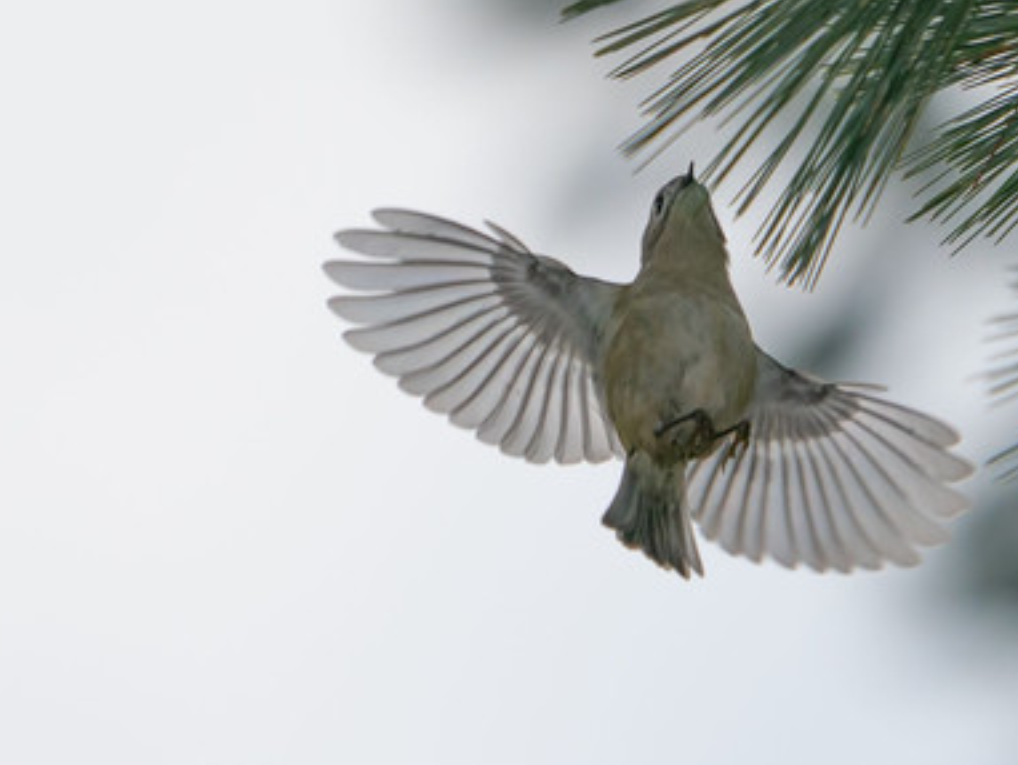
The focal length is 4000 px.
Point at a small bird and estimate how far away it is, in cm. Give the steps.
Pixel: (648, 393)
Opposite edges: (339, 241), (944, 523)
Span in the image = √((944 - 339)² + (523 - 241)²) = 667 px
Real span ≈ 15.5 cm
Depth = focal length · real span / span in the image = 4000 · 15.5 / 667 = 93.0 cm
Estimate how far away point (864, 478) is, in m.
0.951
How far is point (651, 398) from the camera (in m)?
0.862
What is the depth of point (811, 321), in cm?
111.7
